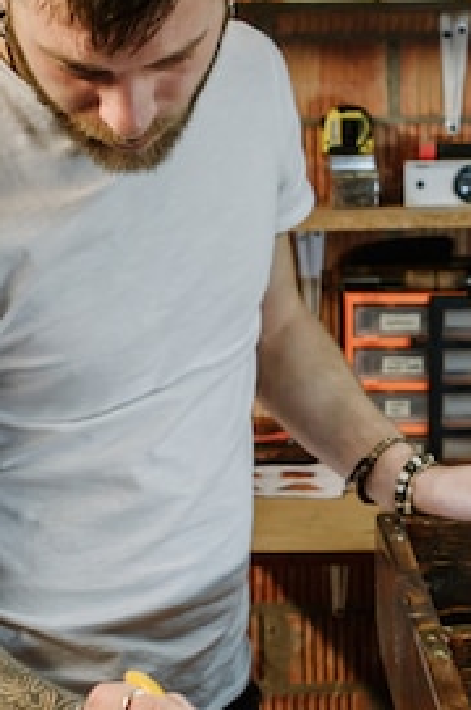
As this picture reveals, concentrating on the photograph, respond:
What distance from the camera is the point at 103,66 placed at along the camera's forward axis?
4.77 ft

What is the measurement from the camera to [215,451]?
1786mm

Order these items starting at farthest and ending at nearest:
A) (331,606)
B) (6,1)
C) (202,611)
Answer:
(331,606) > (202,611) > (6,1)

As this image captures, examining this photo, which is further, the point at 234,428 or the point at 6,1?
the point at 234,428

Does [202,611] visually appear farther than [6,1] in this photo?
Yes

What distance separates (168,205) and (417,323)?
1261mm

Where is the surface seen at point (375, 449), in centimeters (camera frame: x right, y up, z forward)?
(16, -11, 199)

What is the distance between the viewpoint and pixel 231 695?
74.7 inches

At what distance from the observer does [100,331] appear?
1662mm

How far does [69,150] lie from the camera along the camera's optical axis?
5.37 ft

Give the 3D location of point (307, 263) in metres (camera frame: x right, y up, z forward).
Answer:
(0.13, 0.16, 3.08)

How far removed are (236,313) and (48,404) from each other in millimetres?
238

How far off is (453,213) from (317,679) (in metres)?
0.92

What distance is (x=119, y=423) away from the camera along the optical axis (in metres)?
1.69

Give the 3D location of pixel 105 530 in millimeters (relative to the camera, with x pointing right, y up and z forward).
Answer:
(-126, -170, 1714)

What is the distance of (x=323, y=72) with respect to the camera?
3.09 m

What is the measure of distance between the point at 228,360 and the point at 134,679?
50 cm

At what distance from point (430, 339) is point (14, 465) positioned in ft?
4.43

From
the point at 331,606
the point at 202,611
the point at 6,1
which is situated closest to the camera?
the point at 6,1

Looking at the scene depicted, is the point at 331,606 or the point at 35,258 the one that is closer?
the point at 35,258

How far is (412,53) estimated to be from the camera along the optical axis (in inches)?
121

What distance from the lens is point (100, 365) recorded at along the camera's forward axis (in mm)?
1668

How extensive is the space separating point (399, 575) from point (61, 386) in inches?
15.2
